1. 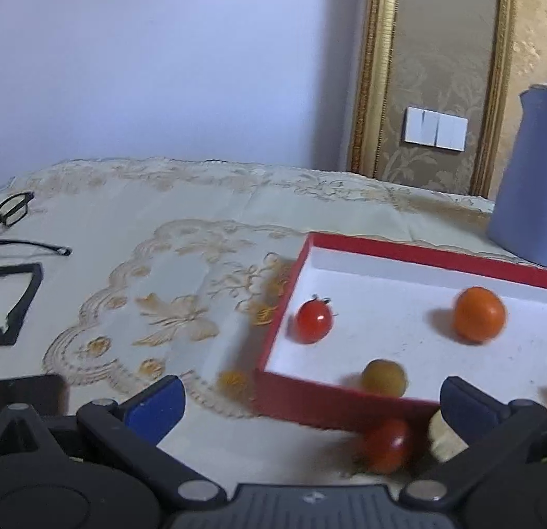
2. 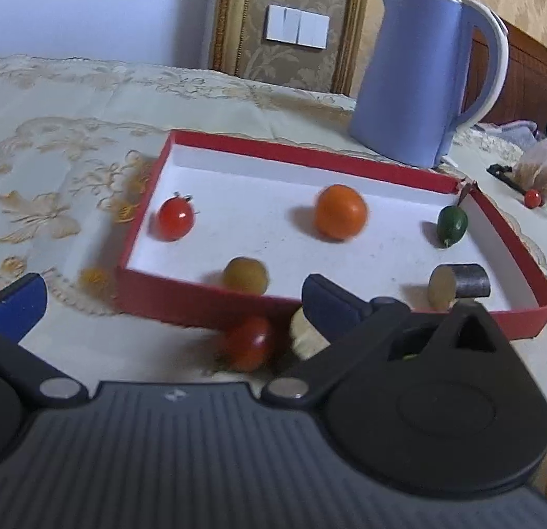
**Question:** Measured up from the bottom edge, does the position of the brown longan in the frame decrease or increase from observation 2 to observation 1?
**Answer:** decrease

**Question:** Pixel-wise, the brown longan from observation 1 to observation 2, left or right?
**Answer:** left

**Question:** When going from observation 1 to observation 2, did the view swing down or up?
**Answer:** down

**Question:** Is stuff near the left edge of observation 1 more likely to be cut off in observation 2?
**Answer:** yes

